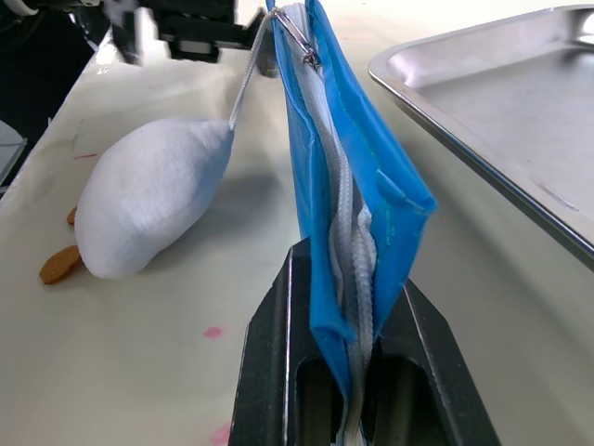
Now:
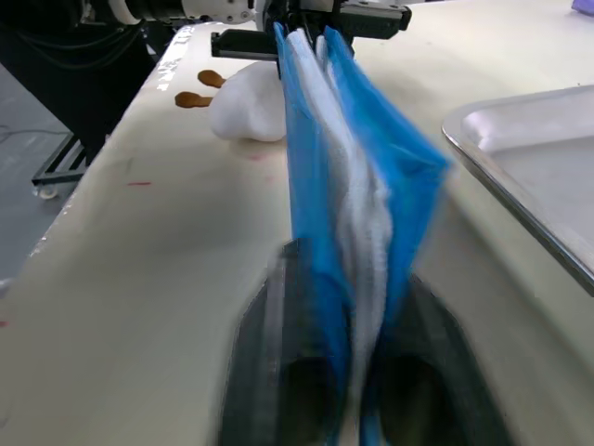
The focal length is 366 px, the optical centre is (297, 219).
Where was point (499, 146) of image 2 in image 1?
[426, 82]
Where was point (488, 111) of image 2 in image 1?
[411, 50]
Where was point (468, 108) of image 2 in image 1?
[392, 50]
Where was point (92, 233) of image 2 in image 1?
[40, 206]
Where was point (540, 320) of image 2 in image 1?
[455, 215]
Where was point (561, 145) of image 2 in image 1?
[480, 76]
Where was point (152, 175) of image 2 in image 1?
[97, 148]
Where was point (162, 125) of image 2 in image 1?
[105, 104]
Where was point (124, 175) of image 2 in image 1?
[69, 152]
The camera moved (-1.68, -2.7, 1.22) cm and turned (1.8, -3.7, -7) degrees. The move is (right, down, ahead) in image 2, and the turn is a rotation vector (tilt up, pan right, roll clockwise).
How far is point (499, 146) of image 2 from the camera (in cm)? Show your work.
Match in image 1: (426, 82)
Lens distortion: small
Corrected for the turn = (426, 82) rotated by (-1.8, 3.7, 7) degrees = (467, 110)
Parallax in y = 110 - 146 = -36 px
Pixels from centre = 110 - 219 = -109 px
Depth = (focal length * move down - pixels from centre * move ahead) / parallax = (366 * (-2.7) - (-109) * 1.22) / (-36) = (-988.2 - (-132.98)) / (-36) = -855.22 / (-36) = 23.8 cm
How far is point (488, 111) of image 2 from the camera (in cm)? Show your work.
Match in image 1: (411, 50)
Lens distortion: small
Corrected for the turn = (411, 50) rotated by (-1.8, 3.7, 7) degrees = (455, 77)
Parallax in y = 77 - 111 = -34 px
Pixels from centre = 77 - 219 = -142 px
Depth = (focal length * move down - pixels from centre * move ahead) / parallax = (366 * (-2.7) - (-142) * 1.22) / (-34) = (-988.2 - (-173.24)) / (-34) = -814.96 / (-34) = 24.0 cm
